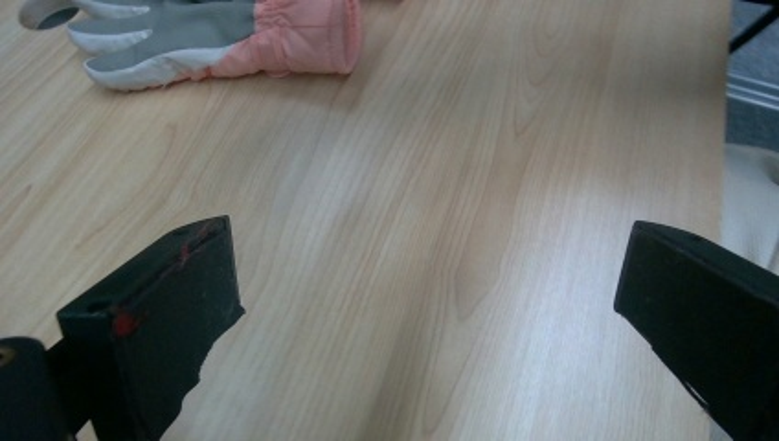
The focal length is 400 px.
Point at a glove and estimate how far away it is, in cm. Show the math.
Location: (177, 41)
Edges: (78, 45), (359, 45)
Size in the image = 359 − 78 = 281 px
True size ≈ 19.8 cm
Depth = focal length × true size ÷ size in the image = 400 × 19.8 ÷ 281 = 28.2 cm
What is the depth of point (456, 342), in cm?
20.7
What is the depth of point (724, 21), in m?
0.301
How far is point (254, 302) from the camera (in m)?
0.219
